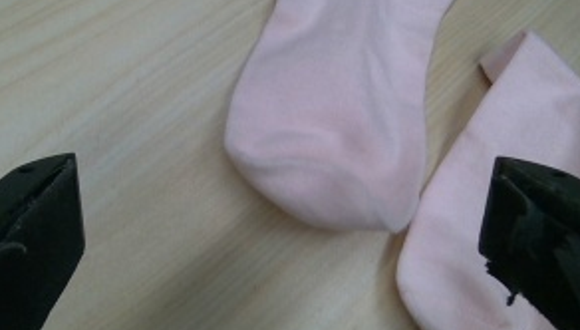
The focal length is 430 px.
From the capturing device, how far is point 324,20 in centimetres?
19.2

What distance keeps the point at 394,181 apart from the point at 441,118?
0.133ft

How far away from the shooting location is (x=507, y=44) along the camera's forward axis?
7.72 inches

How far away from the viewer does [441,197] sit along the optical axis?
18.0 cm

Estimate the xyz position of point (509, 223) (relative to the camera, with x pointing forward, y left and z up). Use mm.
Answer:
(91, -43, -11)

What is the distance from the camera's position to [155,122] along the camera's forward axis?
161 millimetres

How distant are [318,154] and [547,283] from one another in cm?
9.8

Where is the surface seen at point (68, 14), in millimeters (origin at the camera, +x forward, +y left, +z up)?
(163, 90, 61)

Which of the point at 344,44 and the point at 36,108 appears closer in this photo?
the point at 36,108

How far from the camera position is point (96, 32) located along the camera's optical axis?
0.539 ft

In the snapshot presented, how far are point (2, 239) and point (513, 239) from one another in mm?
92

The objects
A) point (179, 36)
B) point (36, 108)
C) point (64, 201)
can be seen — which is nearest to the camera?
point (64, 201)

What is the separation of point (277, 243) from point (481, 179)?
89 millimetres

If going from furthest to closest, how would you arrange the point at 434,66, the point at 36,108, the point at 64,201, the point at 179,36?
the point at 434,66
the point at 179,36
the point at 36,108
the point at 64,201

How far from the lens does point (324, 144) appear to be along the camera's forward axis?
6.89 inches

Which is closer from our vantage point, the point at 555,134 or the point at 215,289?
the point at 215,289

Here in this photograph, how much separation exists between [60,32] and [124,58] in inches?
1.08

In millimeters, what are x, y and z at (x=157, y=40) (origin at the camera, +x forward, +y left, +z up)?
(170, 54, 51)

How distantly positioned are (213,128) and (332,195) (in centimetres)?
5.5

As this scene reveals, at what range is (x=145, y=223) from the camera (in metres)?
0.150

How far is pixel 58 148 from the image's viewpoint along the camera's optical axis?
0.149 metres

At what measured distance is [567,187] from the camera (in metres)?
0.082
